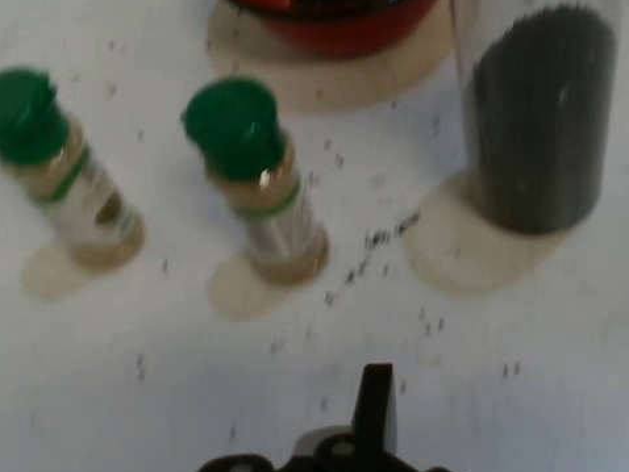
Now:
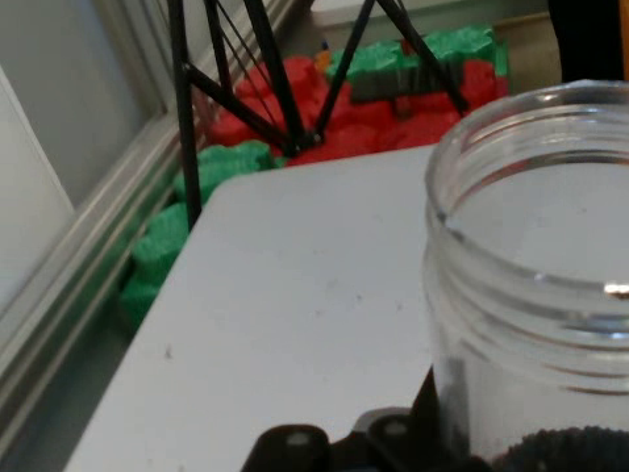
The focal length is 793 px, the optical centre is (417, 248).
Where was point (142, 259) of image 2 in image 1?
out of view
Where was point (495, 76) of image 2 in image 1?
out of view
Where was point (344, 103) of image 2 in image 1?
out of view
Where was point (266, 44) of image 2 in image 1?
out of view
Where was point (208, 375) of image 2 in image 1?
out of view
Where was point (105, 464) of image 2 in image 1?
out of view
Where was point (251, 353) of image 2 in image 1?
out of view
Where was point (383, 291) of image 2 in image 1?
out of view
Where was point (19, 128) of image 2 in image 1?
out of view
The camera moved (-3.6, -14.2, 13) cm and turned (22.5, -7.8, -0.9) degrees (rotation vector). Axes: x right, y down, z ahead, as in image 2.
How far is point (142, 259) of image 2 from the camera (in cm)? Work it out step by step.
In image 1: out of view, so can't triangulate
Depth by eye ≈ 88.0 cm
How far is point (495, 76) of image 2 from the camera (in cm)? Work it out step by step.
In image 1: out of view, so can't triangulate
Depth by eye ≈ 112.3 cm
